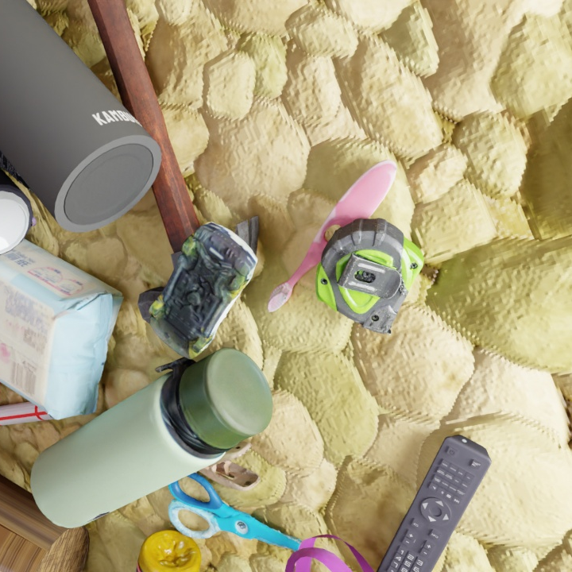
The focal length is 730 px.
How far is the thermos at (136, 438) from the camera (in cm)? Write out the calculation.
Edge pixels: (40, 511), (261, 371)
Actual size parallel to the image plane ≈ 20.7 cm
Size in pixels = √((261 - 40)² + (511 - 371)²) = 262 px
Depth = focal length · actual size / size in pixels = 730 · 20.7 / 262 = 57.7 cm
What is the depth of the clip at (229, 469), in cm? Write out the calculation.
Edge pixels: (199, 470), (250, 448)
Actual size parallel to the image plane ≈ 4.4 cm
Size in pixels = √((250 - 199)² + (470 - 448)²) = 56 px
Depth = focal length · actual size / size in pixels = 730 · 4.4 / 56 = 57.4 cm
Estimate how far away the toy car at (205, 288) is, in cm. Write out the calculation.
Edge pixels: (258, 218), (159, 339)
Actual size parallel to the image plane ≈ 10.6 cm
Size in pixels = √((258 - 159)² + (339 - 218)²) = 156 px
Depth = focal length · actual size / size in pixels = 730 · 10.6 / 156 = 49.6 cm
